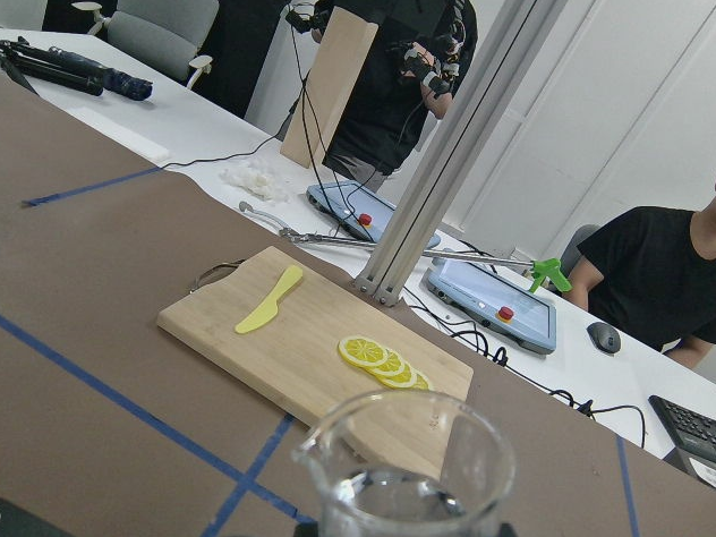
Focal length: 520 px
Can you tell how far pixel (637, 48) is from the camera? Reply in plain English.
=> The camera sees pixel (637, 48) at a depth of 2.18 metres.
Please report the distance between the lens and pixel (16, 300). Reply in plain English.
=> The photo places pixel (16, 300) at a depth of 0.49 metres.
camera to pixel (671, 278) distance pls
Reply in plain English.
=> Measured from the camera, pixel (671, 278) is 1.56 metres away.
